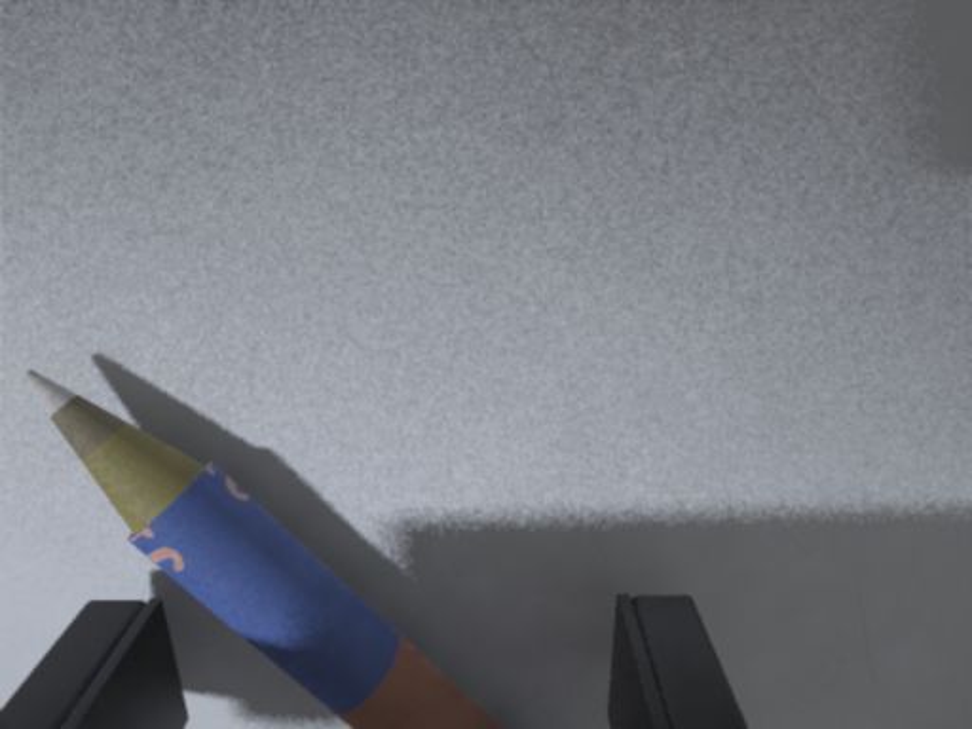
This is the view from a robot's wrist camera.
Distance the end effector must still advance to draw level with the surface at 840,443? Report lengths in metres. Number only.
0.010
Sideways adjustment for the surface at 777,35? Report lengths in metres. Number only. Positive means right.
+0.050
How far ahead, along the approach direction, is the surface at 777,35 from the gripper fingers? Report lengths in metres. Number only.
0.012
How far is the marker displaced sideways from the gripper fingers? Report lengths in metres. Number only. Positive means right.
-0.017
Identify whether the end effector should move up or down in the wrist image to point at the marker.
up
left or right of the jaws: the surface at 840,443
right
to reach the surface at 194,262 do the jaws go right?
no
